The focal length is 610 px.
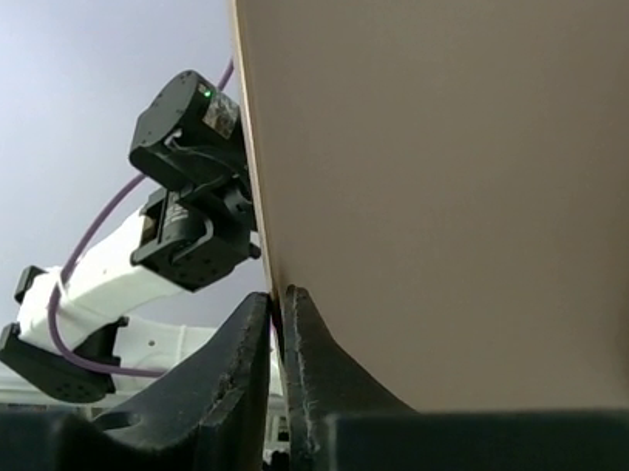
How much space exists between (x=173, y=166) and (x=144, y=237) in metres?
0.092

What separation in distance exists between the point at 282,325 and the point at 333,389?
1.64 inches

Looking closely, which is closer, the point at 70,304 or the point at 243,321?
the point at 243,321

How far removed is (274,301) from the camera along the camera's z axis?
136 millimetres

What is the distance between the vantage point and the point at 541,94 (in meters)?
0.142

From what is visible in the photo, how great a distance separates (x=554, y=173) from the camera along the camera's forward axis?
15.0 cm

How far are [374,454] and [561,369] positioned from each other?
0.156m

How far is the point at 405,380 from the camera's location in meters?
0.162

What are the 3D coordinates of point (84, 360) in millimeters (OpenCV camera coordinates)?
(-202, 110, 531)

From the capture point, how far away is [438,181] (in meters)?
0.144

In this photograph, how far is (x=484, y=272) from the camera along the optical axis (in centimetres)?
15.3

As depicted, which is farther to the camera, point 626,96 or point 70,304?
point 70,304

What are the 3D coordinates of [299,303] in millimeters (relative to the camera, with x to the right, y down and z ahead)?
(-3, 14, 127)

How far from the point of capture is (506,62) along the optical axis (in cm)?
13.8

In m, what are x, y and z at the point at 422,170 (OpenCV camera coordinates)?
(0.025, -0.015, 0.143)

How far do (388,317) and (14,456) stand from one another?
0.405 ft

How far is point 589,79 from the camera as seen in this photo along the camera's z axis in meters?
0.144

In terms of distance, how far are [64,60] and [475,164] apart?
0.738 metres

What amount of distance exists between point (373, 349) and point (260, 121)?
0.063 meters

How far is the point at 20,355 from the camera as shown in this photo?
0.530 meters

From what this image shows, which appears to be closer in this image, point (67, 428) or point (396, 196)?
point (67, 428)

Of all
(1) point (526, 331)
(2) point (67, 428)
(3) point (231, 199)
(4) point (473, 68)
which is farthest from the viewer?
(3) point (231, 199)

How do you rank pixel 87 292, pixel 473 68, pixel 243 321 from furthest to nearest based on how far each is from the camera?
pixel 87 292 → pixel 473 68 → pixel 243 321
